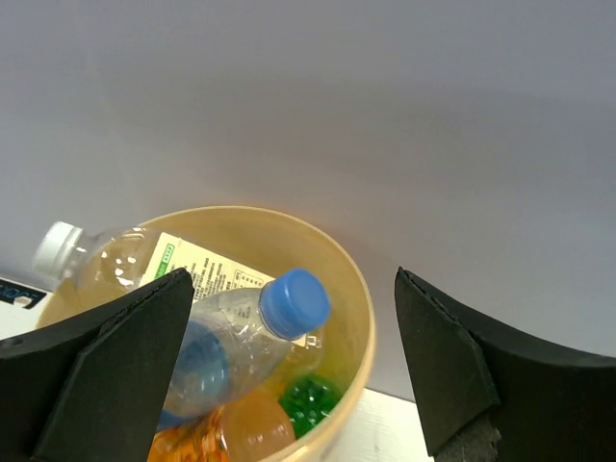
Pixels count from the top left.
the point at (x=317, y=367) depth:
32.1 centimeters.
estimated depth of the point at (x=44, y=261):
26.0 centimeters.
the point at (x=287, y=220) camera depth:
32.8 centimeters.
range to the point at (x=306, y=272):
18.5 centimeters.
the point at (x=59, y=187) camera depth:
42.6 centimeters.
camera-to-point at (x=504, y=185) distance:
26.7 centimeters.
